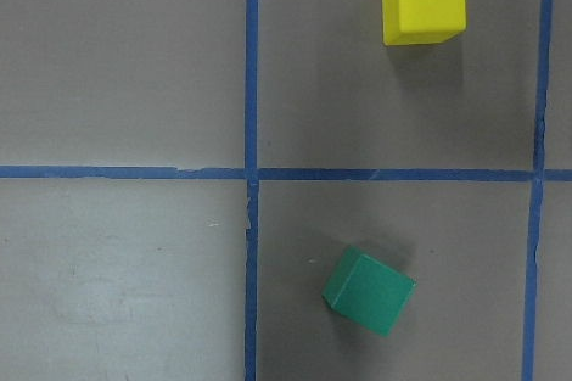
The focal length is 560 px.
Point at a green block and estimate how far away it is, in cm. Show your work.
Position in the image: (365, 291)
Opposite edges: (333, 272), (401, 310)
Apparent size = √((401 − 333)² + (310 − 272)²) = 78 px
True size ≈ 6.1 cm
Depth = focal length × true size / apparent size = 560 × 6.1 / 78 = 43.8 cm
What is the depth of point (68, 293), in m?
0.481
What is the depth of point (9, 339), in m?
0.483
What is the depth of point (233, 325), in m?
0.483
